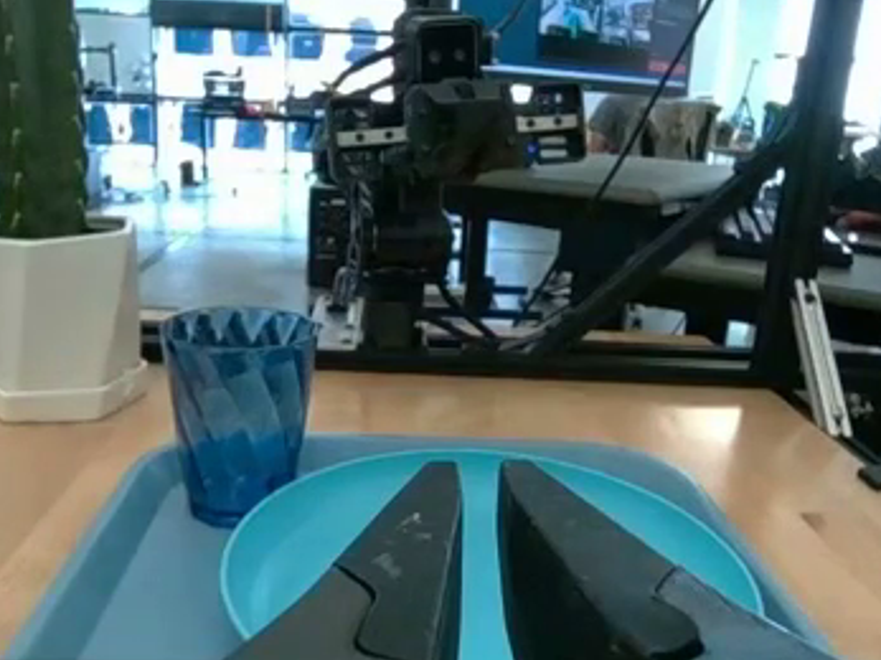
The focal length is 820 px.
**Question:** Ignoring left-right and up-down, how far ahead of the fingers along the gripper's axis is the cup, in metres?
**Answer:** Estimated 0.304 m.

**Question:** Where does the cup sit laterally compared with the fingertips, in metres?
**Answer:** About 0.100 m left.

